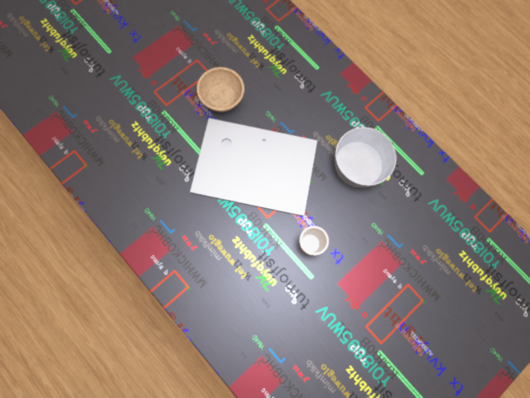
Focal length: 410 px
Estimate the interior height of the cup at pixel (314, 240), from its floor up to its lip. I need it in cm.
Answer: 4
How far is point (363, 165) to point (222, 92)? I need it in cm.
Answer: 31
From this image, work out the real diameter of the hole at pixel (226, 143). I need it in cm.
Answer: 2
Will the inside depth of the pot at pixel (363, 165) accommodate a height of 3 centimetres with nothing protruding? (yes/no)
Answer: Yes
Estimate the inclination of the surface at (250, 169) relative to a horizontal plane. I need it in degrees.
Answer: 0
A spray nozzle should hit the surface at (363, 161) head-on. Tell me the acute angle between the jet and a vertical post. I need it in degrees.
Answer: 0
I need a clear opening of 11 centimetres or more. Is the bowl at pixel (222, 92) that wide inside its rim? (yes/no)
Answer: No
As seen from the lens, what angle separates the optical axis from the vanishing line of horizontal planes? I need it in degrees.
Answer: 76
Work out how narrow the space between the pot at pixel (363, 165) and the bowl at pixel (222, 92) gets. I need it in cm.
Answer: 20
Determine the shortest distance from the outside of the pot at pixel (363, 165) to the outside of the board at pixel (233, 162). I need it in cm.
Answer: 4
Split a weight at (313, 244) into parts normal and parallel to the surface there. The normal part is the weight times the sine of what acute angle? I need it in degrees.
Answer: 89
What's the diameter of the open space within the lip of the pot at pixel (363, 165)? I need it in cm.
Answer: 11
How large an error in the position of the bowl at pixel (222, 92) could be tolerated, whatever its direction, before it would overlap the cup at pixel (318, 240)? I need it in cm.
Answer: 27
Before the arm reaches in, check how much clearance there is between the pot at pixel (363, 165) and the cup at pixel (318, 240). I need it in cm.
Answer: 10
